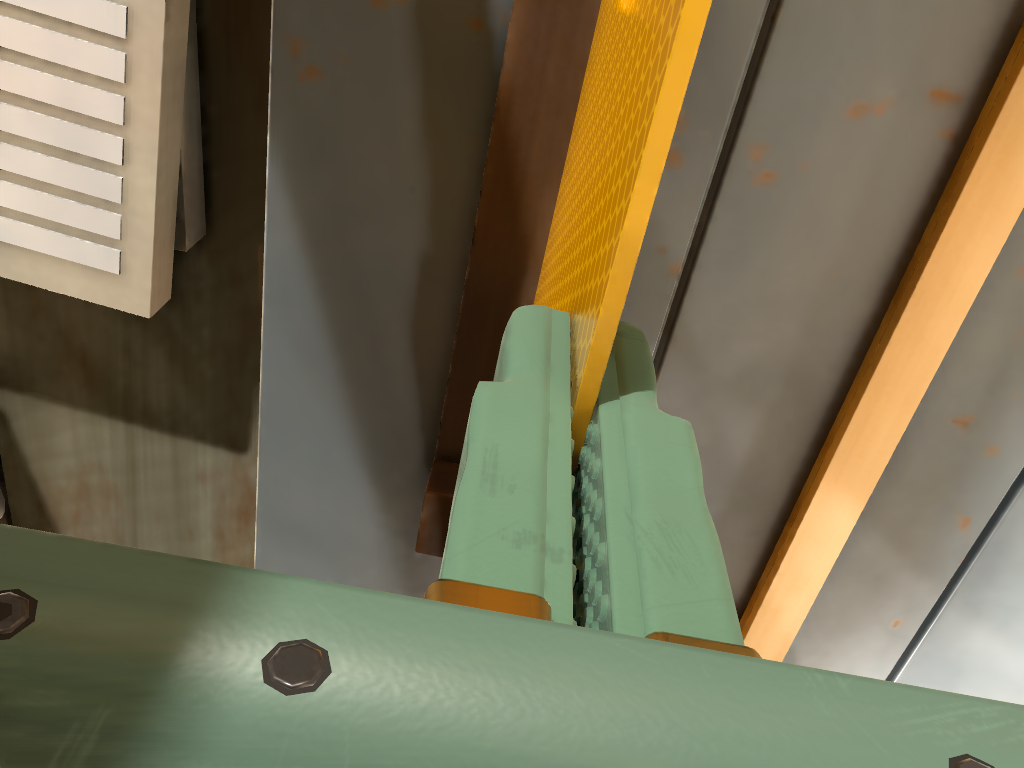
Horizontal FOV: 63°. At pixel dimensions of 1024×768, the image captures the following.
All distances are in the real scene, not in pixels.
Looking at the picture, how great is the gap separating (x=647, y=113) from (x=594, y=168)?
53mm

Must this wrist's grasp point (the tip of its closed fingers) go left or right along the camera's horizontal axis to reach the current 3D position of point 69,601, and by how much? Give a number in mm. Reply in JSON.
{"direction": "left", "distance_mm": 42}

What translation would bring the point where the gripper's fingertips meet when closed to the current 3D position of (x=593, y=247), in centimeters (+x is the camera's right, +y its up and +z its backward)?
(0.3, 1.8, 1.8)

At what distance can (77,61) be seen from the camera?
340 millimetres

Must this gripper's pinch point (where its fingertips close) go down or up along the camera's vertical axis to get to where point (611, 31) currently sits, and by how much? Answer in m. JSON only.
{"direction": "up", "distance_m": 0.070}

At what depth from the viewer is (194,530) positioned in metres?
0.538

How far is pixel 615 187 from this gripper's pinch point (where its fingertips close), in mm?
40

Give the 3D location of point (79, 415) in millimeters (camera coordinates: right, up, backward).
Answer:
(-260, -19, -498)

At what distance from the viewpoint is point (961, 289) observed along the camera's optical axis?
0.253 metres

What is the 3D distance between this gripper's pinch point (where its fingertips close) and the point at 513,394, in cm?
3.6

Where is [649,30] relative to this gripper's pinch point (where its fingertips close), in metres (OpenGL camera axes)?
(0.009, 0.045, 0.036)

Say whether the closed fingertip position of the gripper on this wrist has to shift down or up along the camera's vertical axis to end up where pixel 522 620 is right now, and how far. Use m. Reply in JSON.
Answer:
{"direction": "down", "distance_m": 0.023}

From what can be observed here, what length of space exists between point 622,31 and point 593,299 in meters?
0.061

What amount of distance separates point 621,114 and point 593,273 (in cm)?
2.6

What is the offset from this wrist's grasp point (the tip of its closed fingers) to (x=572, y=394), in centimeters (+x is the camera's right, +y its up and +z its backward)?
(-0.1, -0.6, 2.7)

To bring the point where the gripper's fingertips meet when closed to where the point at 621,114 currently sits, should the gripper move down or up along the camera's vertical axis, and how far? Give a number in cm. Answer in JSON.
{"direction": "up", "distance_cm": 3.8}

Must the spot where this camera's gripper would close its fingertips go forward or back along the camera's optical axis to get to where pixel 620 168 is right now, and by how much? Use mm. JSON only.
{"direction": "back", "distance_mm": 33}

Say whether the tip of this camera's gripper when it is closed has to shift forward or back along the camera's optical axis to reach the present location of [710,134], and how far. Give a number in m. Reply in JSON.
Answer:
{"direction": "forward", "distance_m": 0.093}

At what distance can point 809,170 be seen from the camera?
0.249m

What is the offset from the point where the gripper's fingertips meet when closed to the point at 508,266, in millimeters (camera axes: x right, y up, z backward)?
(-12, 34, -114)
